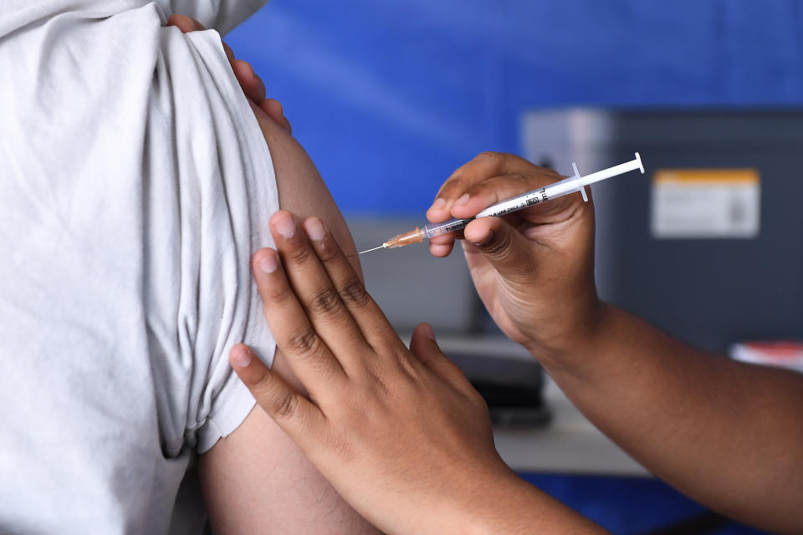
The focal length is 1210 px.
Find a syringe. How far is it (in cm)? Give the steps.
Position in the image: (515, 202)
Edge pixels: (360, 252), (641, 162)
Apparent span = sqrt((641 - 360)**2 + (252 - 162)**2) = 295 px
True span ~ 11.0 cm
Depth = focal length * true span / apparent span = 1210 * 11.0 / 295 = 45.1 cm
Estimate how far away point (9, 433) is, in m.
0.355
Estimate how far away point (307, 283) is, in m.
0.391
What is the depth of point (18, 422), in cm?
35.5
